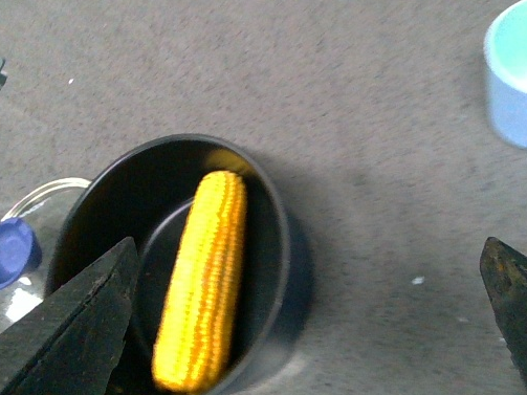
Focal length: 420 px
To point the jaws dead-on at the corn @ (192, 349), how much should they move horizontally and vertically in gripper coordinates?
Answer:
2.2 in left and 6.7 in down
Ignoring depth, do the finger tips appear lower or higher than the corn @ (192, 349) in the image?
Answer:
higher
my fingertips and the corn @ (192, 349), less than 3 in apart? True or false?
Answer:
false
